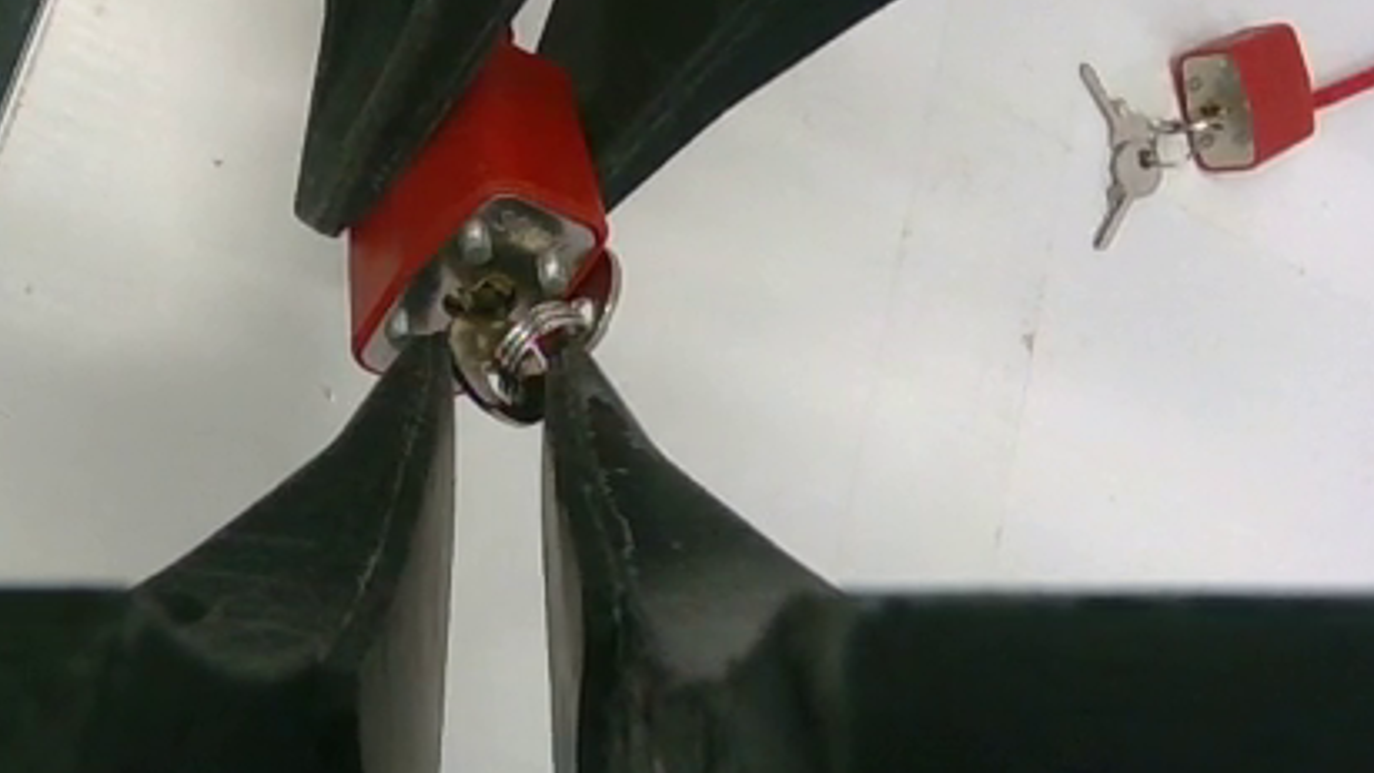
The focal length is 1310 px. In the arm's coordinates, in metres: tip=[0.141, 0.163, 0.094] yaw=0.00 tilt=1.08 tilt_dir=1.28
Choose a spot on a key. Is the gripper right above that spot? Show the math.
Key: pixel (526, 336)
Going straight down, the gripper lands at: (497, 379)
Gap right in the image ≈ 0.000 m
Gap up in the image ≈ 0.005 m
Image right, in the arm's axes = (cos(yaw), sin(yaw)) = (cos(0.00), sin(0.00)) = (1.000, 0.000)
Image up, in the arm's axes = (-sin(yaw), cos(yaw)) = (0.000, 1.000)
Move = gap right · image right + gap up · image up = 0.000 · (1.000, 0.000) + 0.005 · (0.000, 1.000) = (0.000, 0.005) m
New position = tip + move = (0.141, 0.163) + (0.000, 0.005) = (0.141, 0.168) m
Length of the move = √(0.000² + 0.005²) = 0.005 m
Lined up (within 0.02 m)? 0.005 < 0.02, so yes
